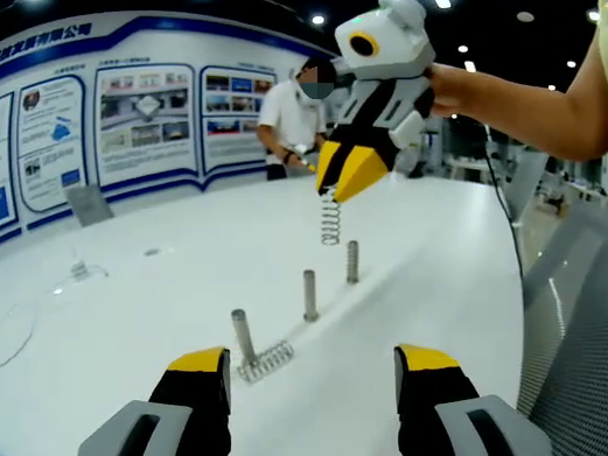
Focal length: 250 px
### distance camera the point at (148,152)
In cm, please. Reply in plain English.
It's roughly 174.2 cm from the lens.

### Give a pixel on a bare pin, and its distance along the optical axis in cm.
(240,336), 18.0 cm

### Point to a loose spring, then give the depth in cm.
(267,358), 20.1 cm

